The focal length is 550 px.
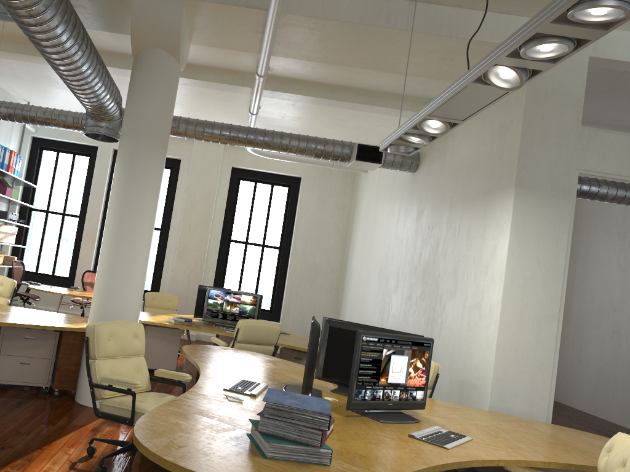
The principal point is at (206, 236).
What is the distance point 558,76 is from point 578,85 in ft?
0.69

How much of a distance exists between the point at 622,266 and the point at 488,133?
254 inches

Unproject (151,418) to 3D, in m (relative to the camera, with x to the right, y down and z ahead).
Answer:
(-0.27, 0.91, 2.71)

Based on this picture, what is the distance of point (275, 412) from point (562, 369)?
11.5 m

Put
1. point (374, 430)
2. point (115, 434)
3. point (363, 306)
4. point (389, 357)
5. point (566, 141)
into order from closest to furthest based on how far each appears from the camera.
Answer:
point (374, 430), point (389, 357), point (115, 434), point (566, 141), point (363, 306)

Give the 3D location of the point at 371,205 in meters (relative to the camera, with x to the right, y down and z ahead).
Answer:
(3.15, -0.58, 10.39)

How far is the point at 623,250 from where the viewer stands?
399 inches

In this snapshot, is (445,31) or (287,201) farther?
(287,201)

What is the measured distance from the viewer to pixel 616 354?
32.4 ft

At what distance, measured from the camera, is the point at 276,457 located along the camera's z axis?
2.40 meters

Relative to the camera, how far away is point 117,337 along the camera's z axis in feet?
13.6

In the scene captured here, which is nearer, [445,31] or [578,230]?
[445,31]

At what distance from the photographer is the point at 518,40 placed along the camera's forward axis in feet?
9.01

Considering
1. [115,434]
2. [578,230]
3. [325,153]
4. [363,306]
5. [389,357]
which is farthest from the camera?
[578,230]

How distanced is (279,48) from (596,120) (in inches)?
190

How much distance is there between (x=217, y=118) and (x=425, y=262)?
4.98 metres

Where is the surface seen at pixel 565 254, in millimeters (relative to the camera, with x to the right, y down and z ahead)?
(3375, 176, 5128)

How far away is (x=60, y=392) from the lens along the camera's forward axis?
19.0 feet

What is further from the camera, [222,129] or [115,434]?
[222,129]

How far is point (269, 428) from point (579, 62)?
5.00m

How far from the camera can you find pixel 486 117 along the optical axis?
19.8 ft

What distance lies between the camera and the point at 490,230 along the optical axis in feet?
18.2

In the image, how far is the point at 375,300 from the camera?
9134 millimetres
